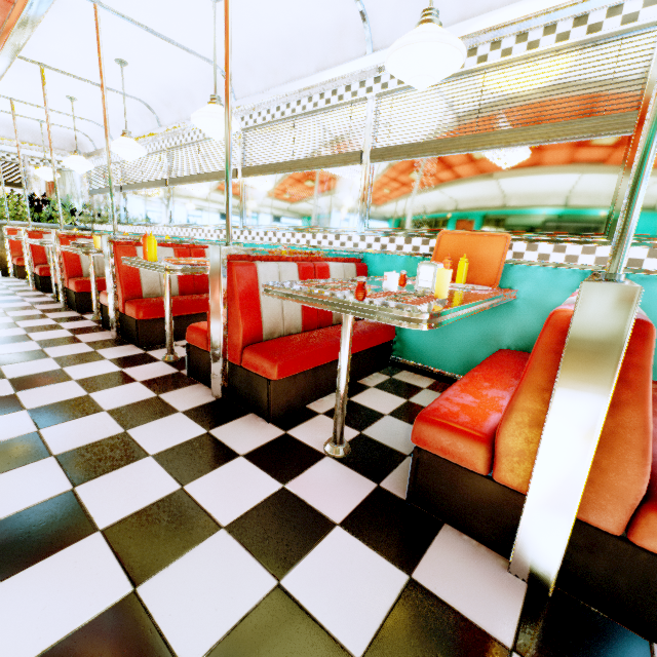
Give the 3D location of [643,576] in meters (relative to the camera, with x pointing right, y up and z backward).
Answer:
(0.98, -0.78, -1.03)

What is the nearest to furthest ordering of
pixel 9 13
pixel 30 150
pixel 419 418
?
pixel 419 418
pixel 9 13
pixel 30 150

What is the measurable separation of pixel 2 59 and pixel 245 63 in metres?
2.96

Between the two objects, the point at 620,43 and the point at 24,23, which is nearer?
the point at 620,43

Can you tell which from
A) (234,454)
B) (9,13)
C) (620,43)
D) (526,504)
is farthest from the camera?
(9,13)

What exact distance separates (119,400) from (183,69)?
4.09 m

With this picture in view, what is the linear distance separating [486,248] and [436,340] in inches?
34.8

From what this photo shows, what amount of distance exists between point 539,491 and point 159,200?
22.3 ft

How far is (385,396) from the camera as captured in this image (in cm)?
264

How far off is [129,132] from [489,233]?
14.4ft

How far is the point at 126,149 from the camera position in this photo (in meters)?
4.03

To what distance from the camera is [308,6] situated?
2816 mm

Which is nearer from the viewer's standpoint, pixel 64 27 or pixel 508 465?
pixel 508 465

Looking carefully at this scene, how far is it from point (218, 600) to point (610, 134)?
314 centimetres

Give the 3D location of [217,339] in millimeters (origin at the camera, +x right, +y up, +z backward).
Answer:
(-773, -75, -2279)

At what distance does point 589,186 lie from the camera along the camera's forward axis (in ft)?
7.24

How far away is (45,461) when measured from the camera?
1.64 m

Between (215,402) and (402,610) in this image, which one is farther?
(215,402)

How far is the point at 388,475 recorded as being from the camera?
172 cm

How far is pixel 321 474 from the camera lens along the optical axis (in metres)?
1.69

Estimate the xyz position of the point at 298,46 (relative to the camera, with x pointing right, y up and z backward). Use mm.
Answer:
(-299, 2783, -3244)

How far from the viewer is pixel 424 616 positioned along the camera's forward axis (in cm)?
106

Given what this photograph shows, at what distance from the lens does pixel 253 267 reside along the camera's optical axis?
2.25 metres
